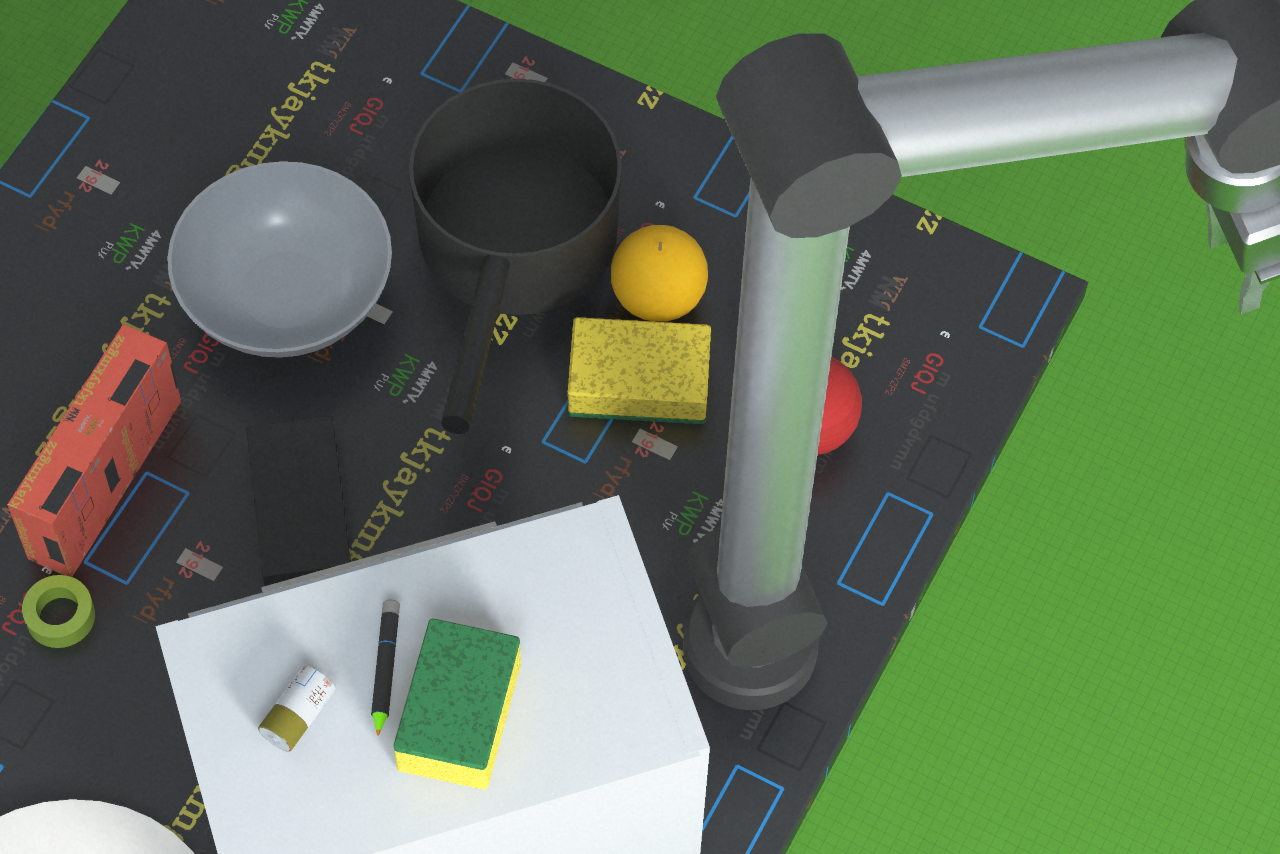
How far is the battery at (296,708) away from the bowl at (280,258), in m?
About 0.65 meters.
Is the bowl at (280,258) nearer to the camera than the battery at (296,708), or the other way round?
The battery.
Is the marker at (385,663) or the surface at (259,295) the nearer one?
The marker at (385,663).
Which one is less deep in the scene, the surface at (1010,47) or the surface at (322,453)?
The surface at (322,453).
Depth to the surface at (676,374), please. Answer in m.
About 2.40 meters.
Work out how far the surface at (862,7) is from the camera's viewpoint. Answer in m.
About 3.78 meters.
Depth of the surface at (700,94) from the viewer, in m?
About 3.72 meters.
